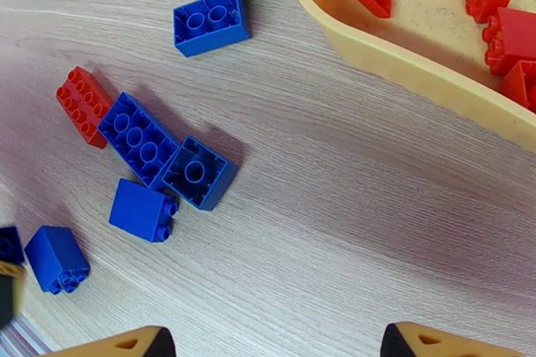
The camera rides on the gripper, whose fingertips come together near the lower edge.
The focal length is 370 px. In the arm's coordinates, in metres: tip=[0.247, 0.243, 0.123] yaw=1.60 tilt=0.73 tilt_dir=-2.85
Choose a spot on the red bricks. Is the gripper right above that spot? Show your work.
Red bricks: at (517, 33)
Where the gripper would land: (323, 291)
Gap right in the picture ≈ 0.124 m
Gap up in the picture ≈ 0.133 m
Picture right, in the arm's axes = (cos(yaw), sin(yaw)) = (cos(1.60), sin(1.60)) = (-0.029, 1.000)
Picture up, in the arm's axes = (-sin(yaw), cos(yaw)) = (-1.000, -0.029)
Move = gap right × picture right + gap up × picture up = 0.124 × (-0.029, 1.000) + 0.133 × (-1.000, -0.029) = (-0.137, 0.120) m
New position = tip + move = (0.247, 0.243) + (-0.137, 0.120) = (0.110, 0.363) m
Distance to move = √((-0.137)² + 0.120²) = 0.182 m
Lined up (within 0.02 m)? 0.182 ≥ 0.02, so no
